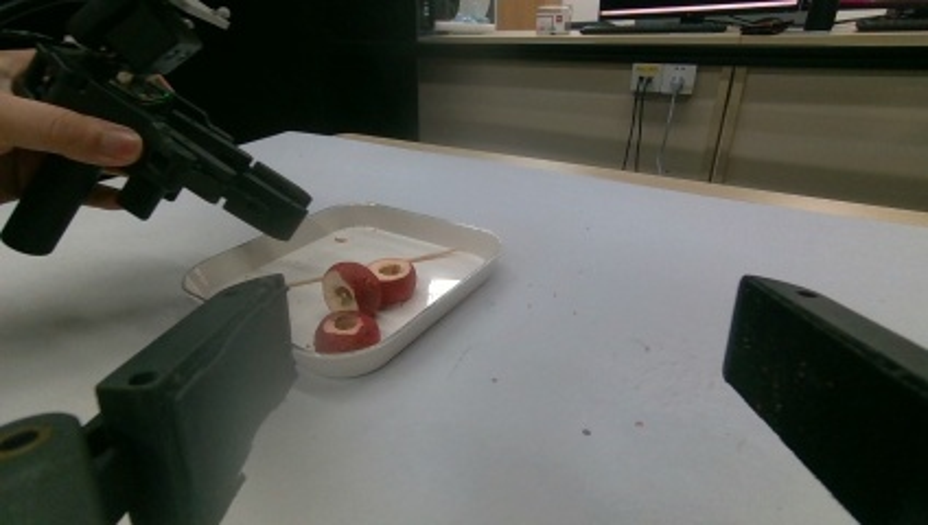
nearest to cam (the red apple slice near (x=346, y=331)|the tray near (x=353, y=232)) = red apple slice
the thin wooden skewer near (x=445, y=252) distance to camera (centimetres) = 32.1
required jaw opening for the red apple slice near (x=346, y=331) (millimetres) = 28
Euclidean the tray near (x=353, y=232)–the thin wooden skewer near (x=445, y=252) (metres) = 0.080
